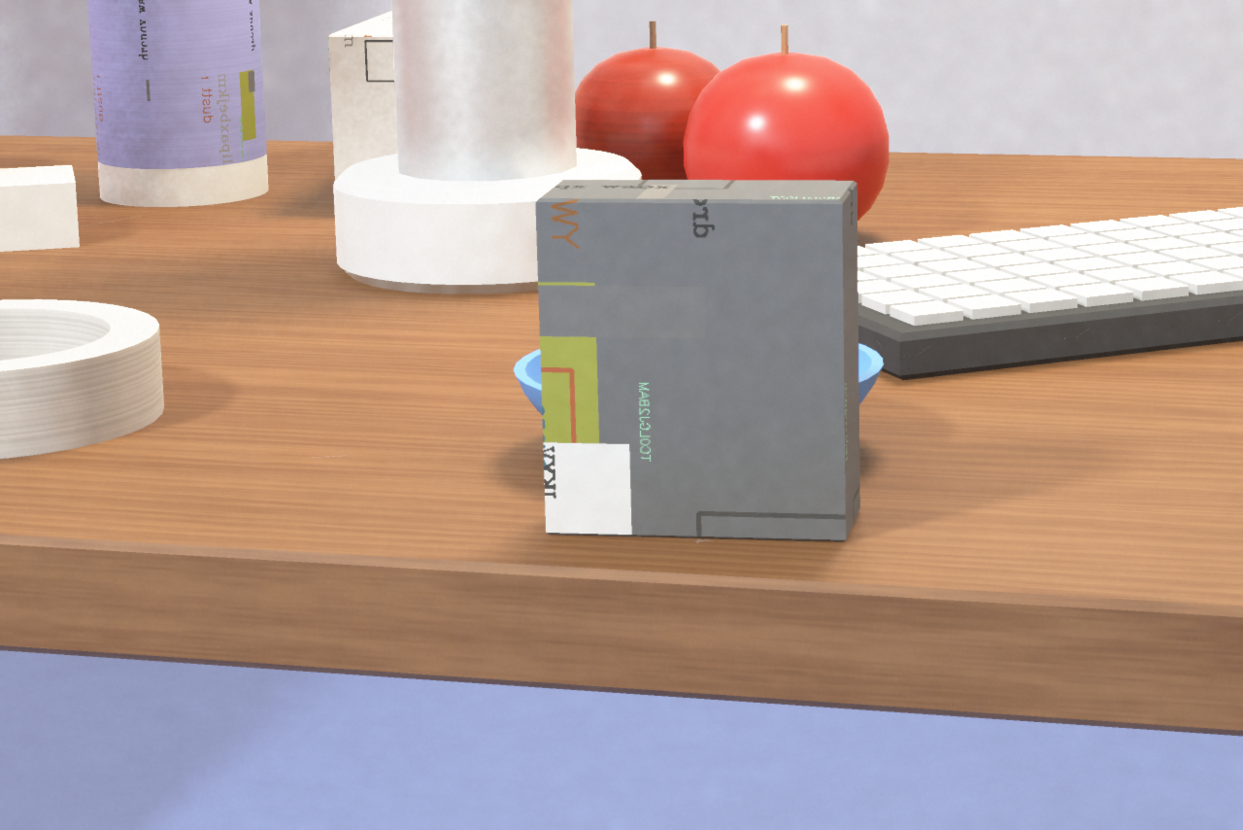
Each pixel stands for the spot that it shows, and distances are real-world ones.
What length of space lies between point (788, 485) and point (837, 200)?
0.069m

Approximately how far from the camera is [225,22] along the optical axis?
126.5 centimetres

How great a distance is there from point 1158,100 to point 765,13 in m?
0.443

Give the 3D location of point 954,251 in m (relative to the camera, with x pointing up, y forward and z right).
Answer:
(0.053, 1.043, 0.107)

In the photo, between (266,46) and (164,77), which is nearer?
(164,77)

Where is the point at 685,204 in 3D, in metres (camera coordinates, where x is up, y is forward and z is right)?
(0.049, 0.759, 0.015)

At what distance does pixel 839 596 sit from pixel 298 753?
2.735 meters

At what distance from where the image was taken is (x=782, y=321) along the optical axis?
761 mm

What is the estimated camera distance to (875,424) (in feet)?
2.911

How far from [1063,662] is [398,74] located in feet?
1.476

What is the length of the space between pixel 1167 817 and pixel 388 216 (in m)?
2.224

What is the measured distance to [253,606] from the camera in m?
0.781

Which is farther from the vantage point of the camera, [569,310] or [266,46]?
[266,46]

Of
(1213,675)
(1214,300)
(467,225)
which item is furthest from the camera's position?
(467,225)

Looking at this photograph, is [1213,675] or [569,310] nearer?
[1213,675]

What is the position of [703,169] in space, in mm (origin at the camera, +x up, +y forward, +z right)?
(86, 1133, 29)

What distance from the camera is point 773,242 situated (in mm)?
757

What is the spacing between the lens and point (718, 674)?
0.750 meters

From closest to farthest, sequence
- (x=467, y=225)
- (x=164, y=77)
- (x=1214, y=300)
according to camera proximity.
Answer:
(x=1214, y=300)
(x=467, y=225)
(x=164, y=77)

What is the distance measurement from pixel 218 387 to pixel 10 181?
0.271 metres

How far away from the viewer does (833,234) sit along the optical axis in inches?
29.67

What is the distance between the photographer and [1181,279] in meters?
0.988

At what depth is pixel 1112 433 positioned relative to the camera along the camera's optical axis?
869 millimetres
